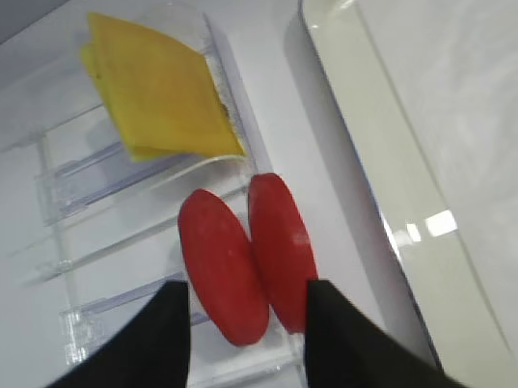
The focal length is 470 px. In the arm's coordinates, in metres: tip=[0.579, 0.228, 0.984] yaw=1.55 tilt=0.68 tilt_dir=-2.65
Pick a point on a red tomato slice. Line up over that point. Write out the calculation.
Red tomato slice: pixel (216, 246)
Where the gripper would land: (348, 306)
Gap right in the picture ≈ -0.057 m
Gap up in the picture ≈ 0.031 m
Picture right, in the arm's axes = (cos(yaw), sin(yaw)) = (cos(1.55), sin(1.55)) = (0.021, 1.000)
Picture up, in the arm's axes = (-sin(yaw), cos(yaw)) = (-1.000, 0.021)
Move = gap right × picture right + gap up × picture up = -0.057 × (0.021, 1.000) + 0.031 × (-1.000, 0.021) = (-0.032, -0.056) m
Goal = tip + move = (0.579, 0.228) + (-0.032, -0.056) = (0.547, 0.172) m
Distance to move = √((-0.032)² + (-0.056)²) = 0.064 m
Lined up to begin with (within 0.02 m)? 0.064 ≥ 0.02, so no
